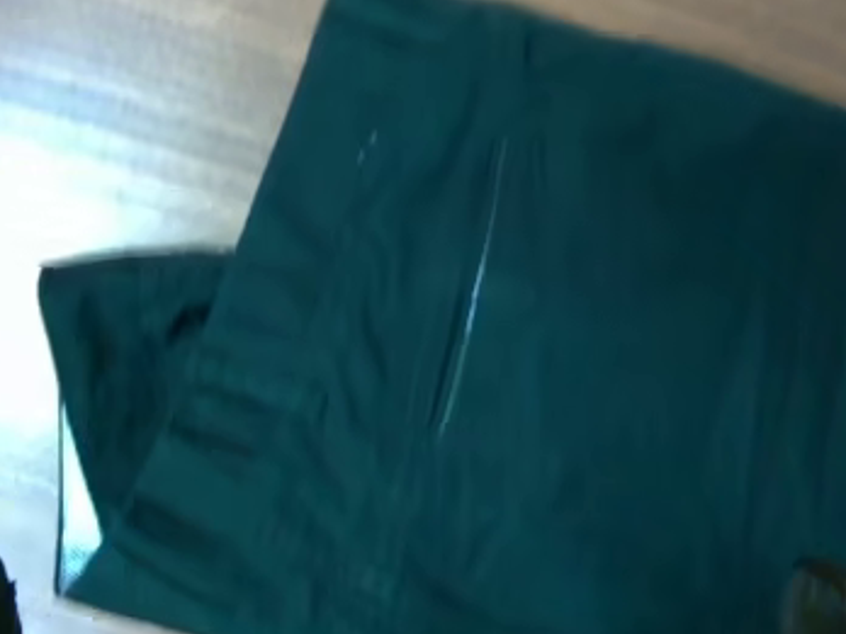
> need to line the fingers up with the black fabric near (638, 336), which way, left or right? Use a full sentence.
Relative to the end effector, the black fabric near (638, 336) falls on the right.
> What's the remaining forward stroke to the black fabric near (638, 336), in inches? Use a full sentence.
In the pointing direction, the distance still to close between the jaws and the black fabric near (638, 336) is 9.3 in.
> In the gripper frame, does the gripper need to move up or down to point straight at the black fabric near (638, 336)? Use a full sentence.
In the gripper's own frame, the vertical direction toward the black fabric near (638, 336) is down.
